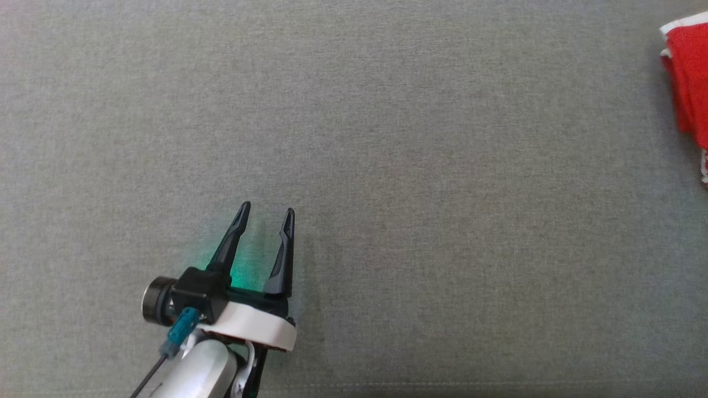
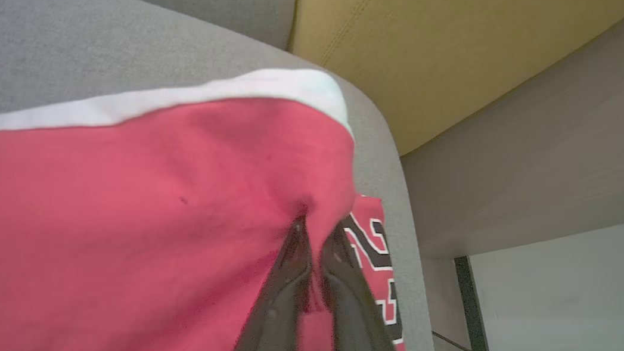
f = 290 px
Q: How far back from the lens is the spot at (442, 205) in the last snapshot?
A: around 56 cm
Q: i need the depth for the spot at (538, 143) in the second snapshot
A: around 41 cm
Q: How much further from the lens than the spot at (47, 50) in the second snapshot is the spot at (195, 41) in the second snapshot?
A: around 7 cm
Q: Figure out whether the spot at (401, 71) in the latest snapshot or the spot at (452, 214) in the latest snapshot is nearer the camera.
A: the spot at (401, 71) in the latest snapshot
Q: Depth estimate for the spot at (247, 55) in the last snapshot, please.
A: around 28 cm
